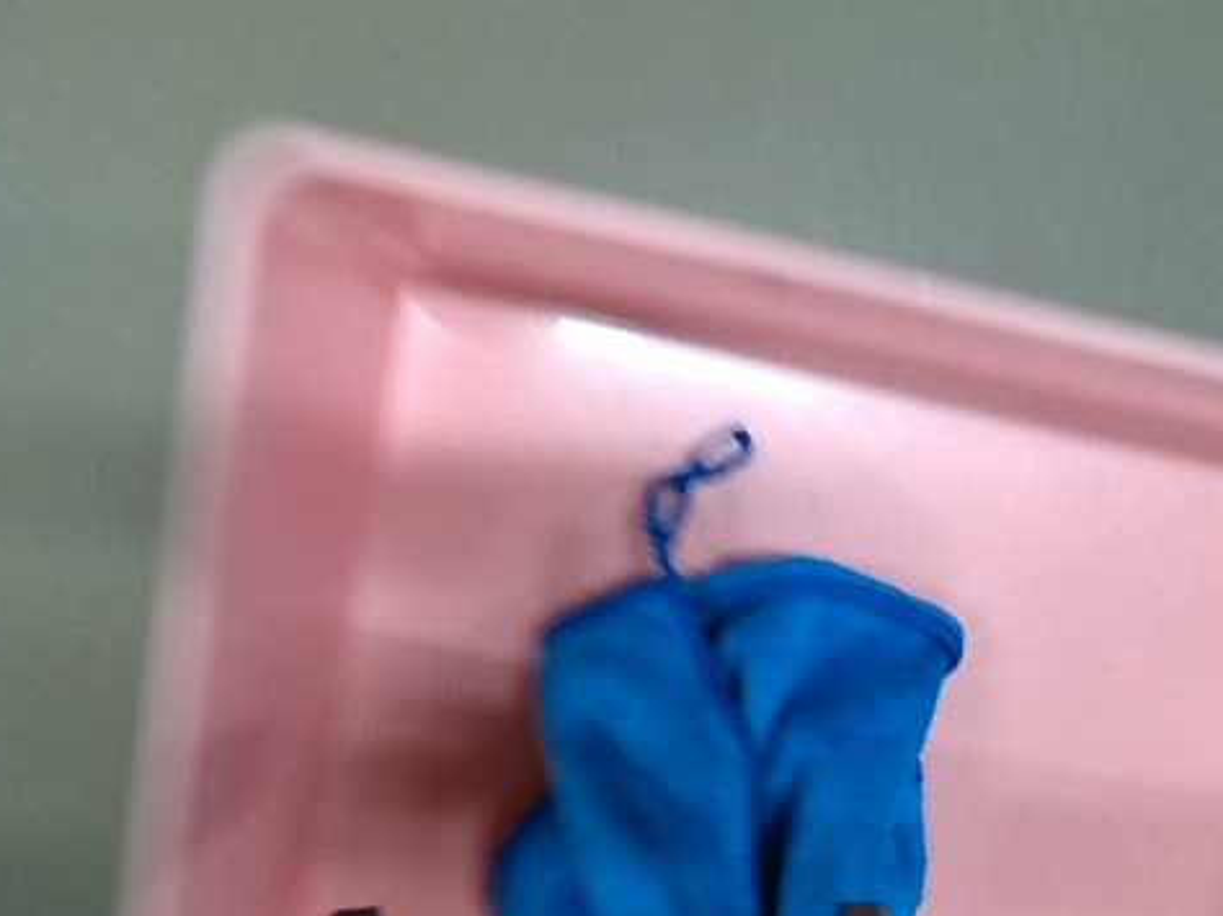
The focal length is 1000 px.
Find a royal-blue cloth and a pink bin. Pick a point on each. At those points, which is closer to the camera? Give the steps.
Royal-blue cloth: at (746, 811), depth: about 25.4 cm
Pink bin: at (279, 470), depth: about 21.2 cm
Compare the depths: 21.2 < 25.4
Answer: pink bin
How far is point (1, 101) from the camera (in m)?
0.253
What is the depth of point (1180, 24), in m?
0.257
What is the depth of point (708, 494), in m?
0.278
